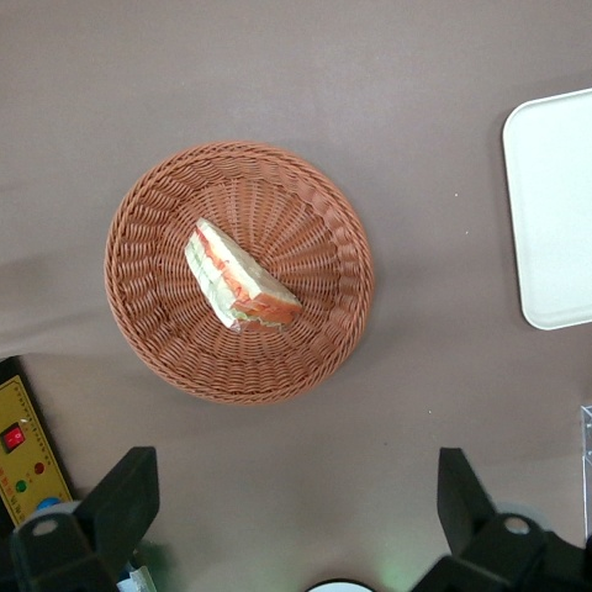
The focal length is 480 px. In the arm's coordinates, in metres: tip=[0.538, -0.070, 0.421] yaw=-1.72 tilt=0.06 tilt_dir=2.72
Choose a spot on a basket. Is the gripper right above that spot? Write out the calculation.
Basket: at (143, 307)
Spot straight below the gripper: (330, 269)
Offset right in the picture ≈ -0.216 m
Offset up in the picture ≈ -0.038 m
Picture right, in the arm's axes = (cos(yaw), sin(yaw)) = (cos(-1.72), sin(-1.72)) = (-0.149, -0.989)
Picture up, in the arm's axes = (-sin(yaw), cos(yaw)) = (0.989, -0.149)
Move = offset right × picture right + offset up × picture up = -0.216 × (-0.149, -0.989) + (-0.038) × (0.989, -0.149) = (-0.005, 0.219) m
New position = tip + move = (0.538, -0.070) + (-0.005, 0.219) = (0.533, 0.149) m
Length of the move = √((-0.005)² + 0.219²) = 0.219 m
Lined up (within 0.02 m)? 0.219 ≥ 0.02, so no
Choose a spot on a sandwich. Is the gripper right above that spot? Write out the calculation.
Sandwich: at (239, 279)
Spot straight below the gripper: (330, 269)
Offset right in the picture ≈ -0.085 m
Offset up in the picture ≈ 0.007 m (measured parallel to the ground, though from here the point appears below the landing spot)
Picture right, in the arm's axes = (cos(yaw), sin(yaw)) = (cos(-1.72), sin(-1.72)) = (-0.149, -0.989)
Picture up, in the arm's axes = (-sin(yaw), cos(yaw)) = (0.989, -0.149)
Move = offset right × picture right + offset up × picture up = -0.085 × (-0.149, -0.989) + 0.007 × (0.989, -0.149) = (0.020, 0.083) m
New position = tip + move = (0.538, -0.070) + (0.020, 0.083) = (0.558, 0.013) m
Length of the move = √(0.020² + 0.083²) = 0.085 m
Lined up (within 0.02 m)? 0.085 ≥ 0.02, so no
